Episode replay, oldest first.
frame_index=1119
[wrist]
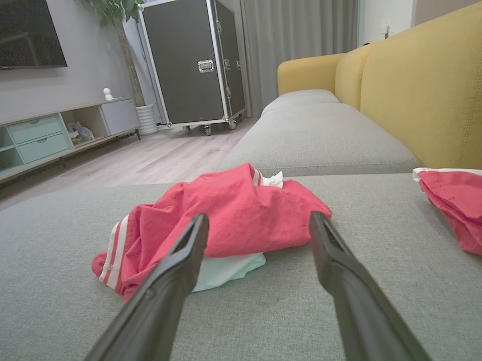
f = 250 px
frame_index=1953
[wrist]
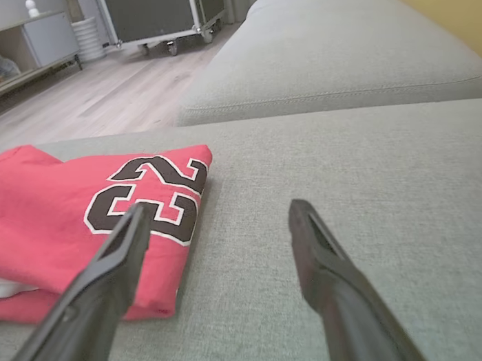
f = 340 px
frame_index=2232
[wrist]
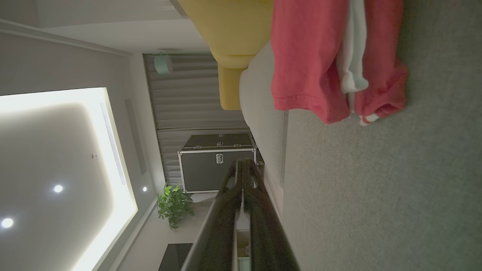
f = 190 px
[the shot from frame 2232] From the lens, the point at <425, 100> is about eleven centimetres away.
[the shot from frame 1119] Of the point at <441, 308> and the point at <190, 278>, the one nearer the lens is the point at <190, 278>.
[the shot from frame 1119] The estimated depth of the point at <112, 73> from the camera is three hundred nineteen centimetres.
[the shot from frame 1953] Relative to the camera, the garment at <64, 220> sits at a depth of twenty-two centimetres.
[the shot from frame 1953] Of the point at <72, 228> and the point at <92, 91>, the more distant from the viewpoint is the point at <92, 91>.
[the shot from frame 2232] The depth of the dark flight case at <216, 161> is two hundred eighty-one centimetres.
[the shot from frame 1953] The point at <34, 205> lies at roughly twenty-four centimetres from the camera.
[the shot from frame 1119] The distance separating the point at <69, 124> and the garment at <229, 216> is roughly two hundred eighty-nine centimetres.
